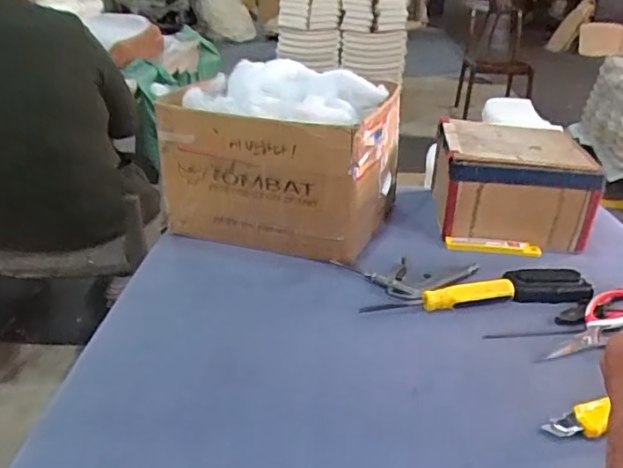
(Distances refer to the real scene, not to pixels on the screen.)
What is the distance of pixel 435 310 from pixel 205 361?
0.277 m

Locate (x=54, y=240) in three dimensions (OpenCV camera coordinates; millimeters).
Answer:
(-656, 17, 1458)

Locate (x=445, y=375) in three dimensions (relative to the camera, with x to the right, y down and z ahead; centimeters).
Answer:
(14.0, 14.7, 59.5)

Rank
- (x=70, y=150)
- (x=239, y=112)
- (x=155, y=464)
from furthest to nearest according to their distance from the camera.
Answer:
(x=70, y=150) > (x=239, y=112) > (x=155, y=464)

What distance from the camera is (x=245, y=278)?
0.767 m

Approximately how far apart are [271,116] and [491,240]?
37.6cm

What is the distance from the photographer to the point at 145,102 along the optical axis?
199.3cm

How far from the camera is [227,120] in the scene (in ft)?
2.429

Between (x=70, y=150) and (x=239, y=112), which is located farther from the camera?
(x=70, y=150)

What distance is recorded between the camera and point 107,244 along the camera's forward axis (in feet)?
4.895

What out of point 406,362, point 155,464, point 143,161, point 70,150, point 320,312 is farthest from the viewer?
point 143,161

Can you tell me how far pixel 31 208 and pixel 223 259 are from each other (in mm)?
795

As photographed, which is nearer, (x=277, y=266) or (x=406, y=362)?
(x=406, y=362)

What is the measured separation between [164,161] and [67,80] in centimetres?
68.6

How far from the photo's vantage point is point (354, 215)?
762mm

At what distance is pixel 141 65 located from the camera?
2246mm

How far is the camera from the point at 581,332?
2.132 ft

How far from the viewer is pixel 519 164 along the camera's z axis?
811 millimetres

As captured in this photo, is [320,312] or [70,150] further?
[70,150]

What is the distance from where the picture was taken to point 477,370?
603 mm

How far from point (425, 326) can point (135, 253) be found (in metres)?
1.048

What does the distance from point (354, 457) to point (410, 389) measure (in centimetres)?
10.8

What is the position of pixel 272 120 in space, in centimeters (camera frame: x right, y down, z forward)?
(-4.9, -14.1, 71.3)
